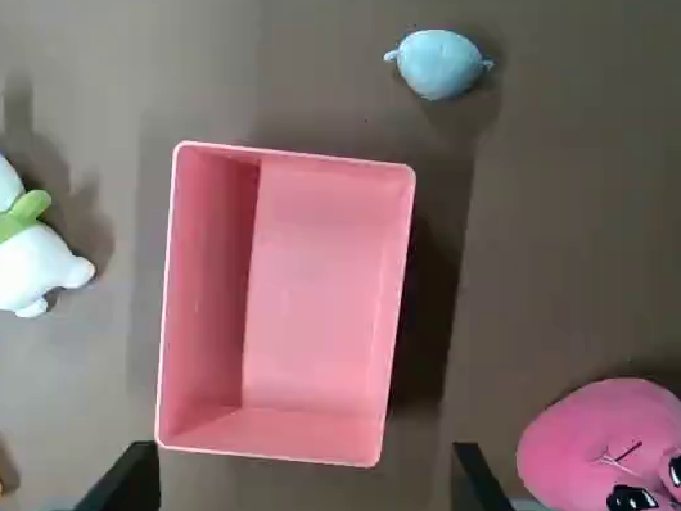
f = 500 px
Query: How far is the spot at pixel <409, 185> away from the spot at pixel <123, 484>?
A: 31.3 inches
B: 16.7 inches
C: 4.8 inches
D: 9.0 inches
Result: B: 16.7 inches
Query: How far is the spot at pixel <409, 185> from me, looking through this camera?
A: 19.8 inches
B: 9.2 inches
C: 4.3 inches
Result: A: 19.8 inches
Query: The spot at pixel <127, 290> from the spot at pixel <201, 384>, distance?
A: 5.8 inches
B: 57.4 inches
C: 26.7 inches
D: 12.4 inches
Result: A: 5.8 inches
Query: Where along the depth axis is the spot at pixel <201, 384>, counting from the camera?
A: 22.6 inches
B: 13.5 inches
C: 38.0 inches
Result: A: 22.6 inches
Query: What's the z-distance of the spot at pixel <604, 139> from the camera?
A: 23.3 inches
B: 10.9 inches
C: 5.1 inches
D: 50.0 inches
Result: A: 23.3 inches
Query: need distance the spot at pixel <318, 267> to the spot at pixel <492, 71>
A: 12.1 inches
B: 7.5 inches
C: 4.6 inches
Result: A: 12.1 inches
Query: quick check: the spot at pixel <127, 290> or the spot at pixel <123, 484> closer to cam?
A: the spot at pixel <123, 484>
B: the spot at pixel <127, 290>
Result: A: the spot at pixel <123, 484>
